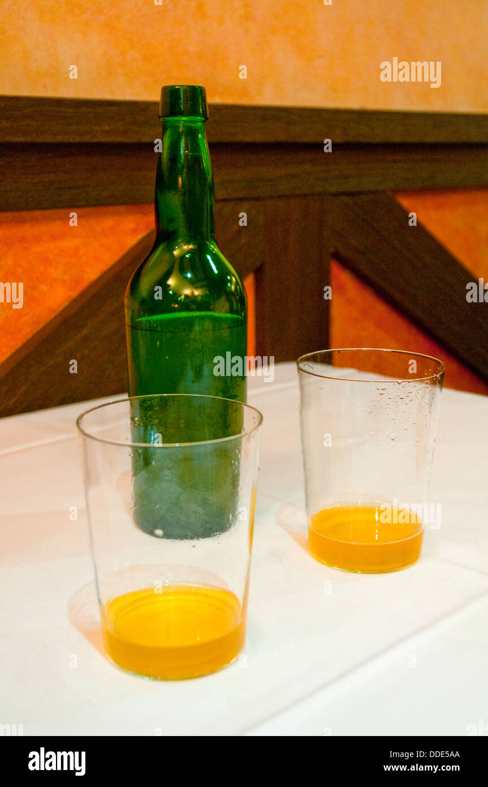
Question: Does the bottle neck @ x=185, y=182 surpass 0.06 meters in width?
[A] No [B] Yes
Answer: [A]

Question: Does the green glass bottle @ x=185, y=324 surpass 0.06 meters in width?
[A] Yes [B] No
Answer: [A]

Question: Please tell me whether the glass rim @ x=169, y=445 or the green glass bottle @ x=185, y=324 is farther from the camera.
[A] the glass rim [B] the green glass bottle
Answer: [B]

Question: Is the glass base @ x=173, y=631 farther from the camera than the bottle shoulder @ x=184, y=281, or is it the other way around?
[A] the glass base [B] the bottle shoulder
Answer: [B]

